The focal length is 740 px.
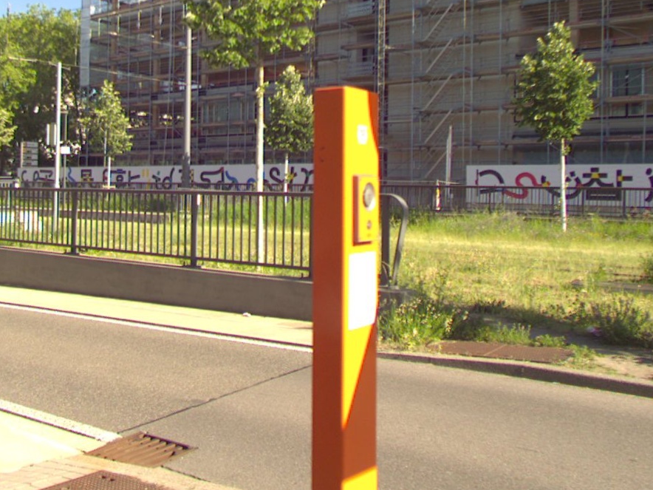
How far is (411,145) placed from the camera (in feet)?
158

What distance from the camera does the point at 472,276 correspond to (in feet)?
42.0

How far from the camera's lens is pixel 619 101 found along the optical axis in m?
40.5

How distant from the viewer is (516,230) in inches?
938

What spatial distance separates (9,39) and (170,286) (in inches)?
2581

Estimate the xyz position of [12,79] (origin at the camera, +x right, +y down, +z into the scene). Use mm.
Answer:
(-27716, -14186, 61097)

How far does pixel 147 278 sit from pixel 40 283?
2346mm

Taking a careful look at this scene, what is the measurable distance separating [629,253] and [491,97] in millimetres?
28697

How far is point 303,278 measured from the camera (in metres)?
10.4

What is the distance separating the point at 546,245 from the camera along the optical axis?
19846 millimetres

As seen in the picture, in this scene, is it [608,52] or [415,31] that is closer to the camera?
[608,52]

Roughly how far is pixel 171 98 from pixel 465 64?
24350 mm

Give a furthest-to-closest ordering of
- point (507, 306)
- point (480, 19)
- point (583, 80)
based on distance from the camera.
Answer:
point (480, 19) > point (583, 80) > point (507, 306)

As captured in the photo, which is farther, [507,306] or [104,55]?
[104,55]

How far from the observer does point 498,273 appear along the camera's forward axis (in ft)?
41.4

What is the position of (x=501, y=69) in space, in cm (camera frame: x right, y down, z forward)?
(963, -965, 4330)

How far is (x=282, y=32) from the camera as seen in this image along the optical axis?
33.9 ft

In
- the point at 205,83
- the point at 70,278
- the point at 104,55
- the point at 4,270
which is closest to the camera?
the point at 70,278

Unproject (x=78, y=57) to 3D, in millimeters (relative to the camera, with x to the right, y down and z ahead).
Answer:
(-24927, -18367, 70533)

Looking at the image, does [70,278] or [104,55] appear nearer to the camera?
[70,278]

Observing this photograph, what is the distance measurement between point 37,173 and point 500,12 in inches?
1704

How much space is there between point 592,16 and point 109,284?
43841 millimetres

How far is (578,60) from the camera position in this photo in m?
23.6
